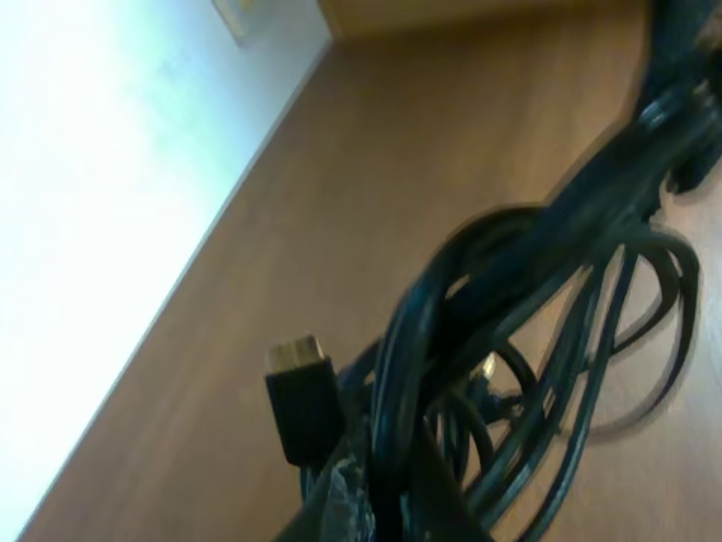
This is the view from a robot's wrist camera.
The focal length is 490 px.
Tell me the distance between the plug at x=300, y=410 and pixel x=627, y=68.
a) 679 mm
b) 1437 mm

a

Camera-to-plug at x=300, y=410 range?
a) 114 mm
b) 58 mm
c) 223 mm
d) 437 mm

a

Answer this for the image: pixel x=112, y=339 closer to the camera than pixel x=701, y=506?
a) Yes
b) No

b

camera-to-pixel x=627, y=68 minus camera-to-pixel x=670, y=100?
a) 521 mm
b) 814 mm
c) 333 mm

a

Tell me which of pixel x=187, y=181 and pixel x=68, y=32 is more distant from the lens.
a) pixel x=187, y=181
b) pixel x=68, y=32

a

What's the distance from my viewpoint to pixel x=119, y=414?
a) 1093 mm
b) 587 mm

b

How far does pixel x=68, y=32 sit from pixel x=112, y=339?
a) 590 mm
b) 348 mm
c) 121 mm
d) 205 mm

b

